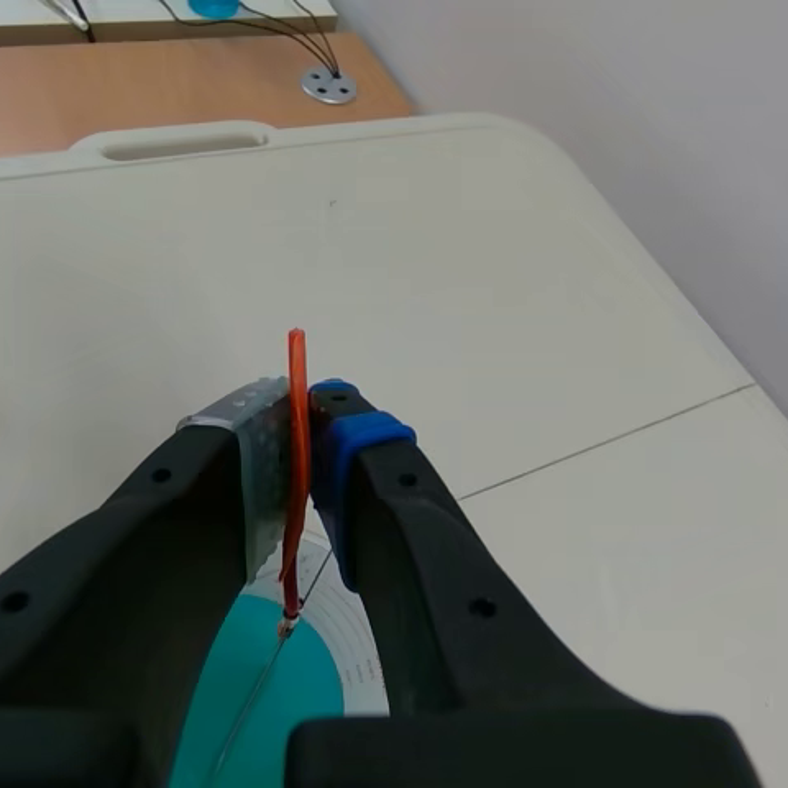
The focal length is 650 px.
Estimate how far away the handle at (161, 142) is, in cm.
40.3
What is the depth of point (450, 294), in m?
0.38
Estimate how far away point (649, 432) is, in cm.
36.1
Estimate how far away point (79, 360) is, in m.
0.31
